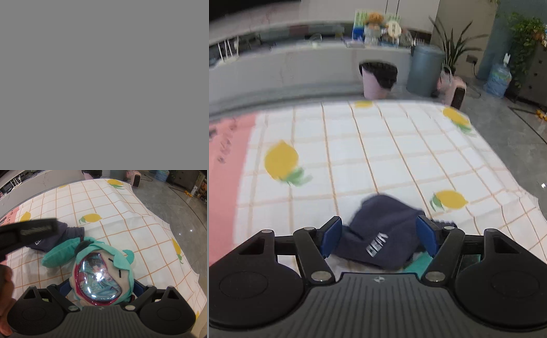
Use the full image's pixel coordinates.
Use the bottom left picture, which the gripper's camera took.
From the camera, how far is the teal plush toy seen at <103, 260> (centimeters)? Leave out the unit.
10.5
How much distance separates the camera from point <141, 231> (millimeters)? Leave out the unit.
183
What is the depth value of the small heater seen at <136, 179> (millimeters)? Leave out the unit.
840
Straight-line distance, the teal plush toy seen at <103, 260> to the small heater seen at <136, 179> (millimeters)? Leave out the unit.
1265
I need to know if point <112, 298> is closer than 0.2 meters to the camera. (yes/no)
yes
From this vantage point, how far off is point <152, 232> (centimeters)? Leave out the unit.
18.2
